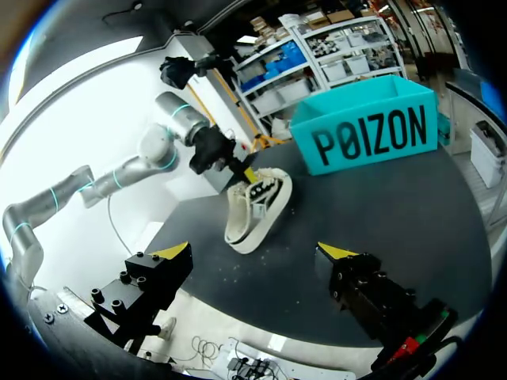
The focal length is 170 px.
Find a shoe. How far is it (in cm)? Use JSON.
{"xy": [256, 203], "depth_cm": 37.1}
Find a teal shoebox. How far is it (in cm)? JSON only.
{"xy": [377, 119], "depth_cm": 26.9}
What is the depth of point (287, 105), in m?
2.113
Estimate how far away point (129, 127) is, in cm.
135.0
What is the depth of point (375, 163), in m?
0.336
